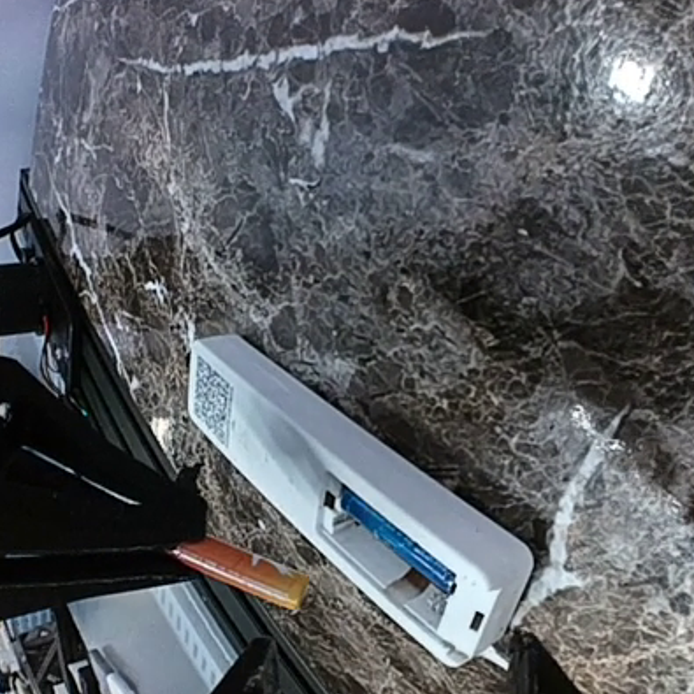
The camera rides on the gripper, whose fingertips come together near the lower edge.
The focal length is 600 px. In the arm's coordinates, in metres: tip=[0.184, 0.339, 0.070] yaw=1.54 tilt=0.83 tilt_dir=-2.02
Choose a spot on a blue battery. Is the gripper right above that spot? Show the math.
Blue battery: at (355, 506)
Going straight down, the gripper lands at: (573, 547)
Gap right in the image ~ -0.057 m
Gap up in the image ~ 0.001 m
Image right, in the arm's axes = (cos(yaw), sin(yaw)) = (cos(1.54), sin(1.54)) = (0.031, 1.000)
Image up, in the arm's axes = (-sin(yaw), cos(yaw)) = (-1.000, 0.031)
Move = gap right * image right + gap up * image up = -0.057 * (0.031, 1.000) + 0.001 * (-1.000, 0.031) = (-0.003, -0.057) m
Goal = tip + move = (0.184, 0.339) + (-0.003, -0.057) = (0.181, 0.282) m
Length of the move = sqrt((-0.003)**2 + (-0.057)**2) = 0.057 m
Lined up (within 0.02 m)? 0.057 >= 0.02, so no
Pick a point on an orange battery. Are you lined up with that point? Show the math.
Orange battery: at (209, 557)
Going straight down, the gripper lands at: (573, 547)
Gap right in the image ~ -0.071 m
Gap up in the image ~ -0.007 m
Image right, in the arm's axes = (cos(yaw), sin(yaw)) = (cos(1.54), sin(1.54)) = (0.031, 1.000)
Image up, in the arm's axes = (-sin(yaw), cos(yaw)) = (-1.000, 0.031)
Move = gap right * image right + gap up * image up = -0.071 * (0.031, 1.000) + (-0.007) * (-1.000, 0.031) = (0.005, -0.071) m
Goal = tip + move = (0.184, 0.339) + (0.005, -0.071) = (0.189, 0.268) m
Length of the move = sqrt(0.005**2 + (-0.071)**2) = 0.071 m
Lined up (within 0.02 m)? 0.071 >= 0.02, so no
